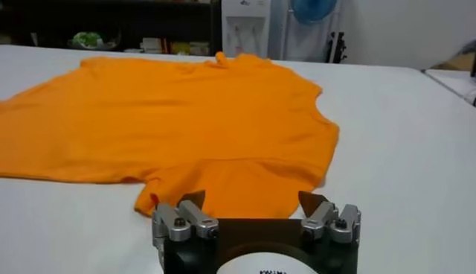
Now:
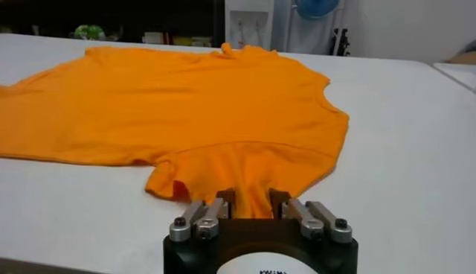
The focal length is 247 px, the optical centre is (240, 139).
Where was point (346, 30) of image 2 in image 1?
[342, 33]
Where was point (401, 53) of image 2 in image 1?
[398, 55]
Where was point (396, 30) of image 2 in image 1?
[392, 33]
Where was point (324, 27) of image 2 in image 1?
[321, 31]
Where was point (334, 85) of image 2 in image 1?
[326, 95]
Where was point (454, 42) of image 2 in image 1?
[450, 44]
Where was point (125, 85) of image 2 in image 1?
[119, 97]
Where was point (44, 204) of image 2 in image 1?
[35, 225]
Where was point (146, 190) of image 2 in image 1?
[136, 209]
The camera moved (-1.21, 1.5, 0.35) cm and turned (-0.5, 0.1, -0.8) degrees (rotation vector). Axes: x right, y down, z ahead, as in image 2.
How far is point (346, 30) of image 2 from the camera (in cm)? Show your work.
Same point in image 1: (342, 33)
Lens distortion: small
With the camera's turn undone = (342, 33) rotated by (0.5, -0.1, 0.8) degrees = (343, 32)
Parallax in x = 343 - 346 = -3 px, too small to triangulate
Estimated depth: about 170.5 cm
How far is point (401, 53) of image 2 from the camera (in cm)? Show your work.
Same point in image 1: (398, 55)
Lens distortion: small
With the camera's turn undone = (398, 55) rotated by (0.5, -0.1, 0.8) degrees = (399, 55)
Parallax in x = 399 - 401 = -2 px, too small to triangulate
Estimated depth: about 180.8 cm
